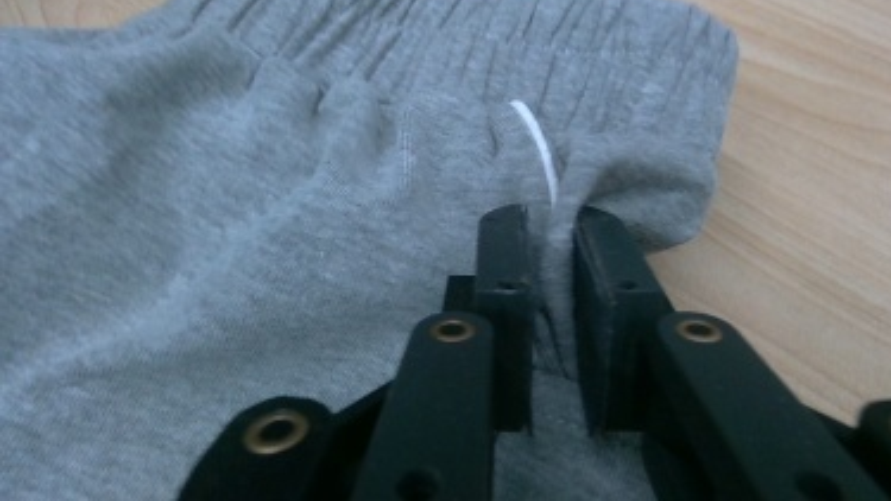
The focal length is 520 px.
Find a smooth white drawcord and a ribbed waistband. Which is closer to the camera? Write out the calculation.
Smooth white drawcord: at (519, 105), depth ≈ 11.5 cm
Ribbed waistband: at (324, 5), depth ≈ 13.5 cm
Compare the depths: 11.5 < 13.5
Answer: smooth white drawcord
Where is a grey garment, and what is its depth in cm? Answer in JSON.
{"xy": [267, 143], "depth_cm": 11.6}
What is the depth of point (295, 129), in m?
0.120
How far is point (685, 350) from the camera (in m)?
0.066
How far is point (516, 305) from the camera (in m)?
0.075
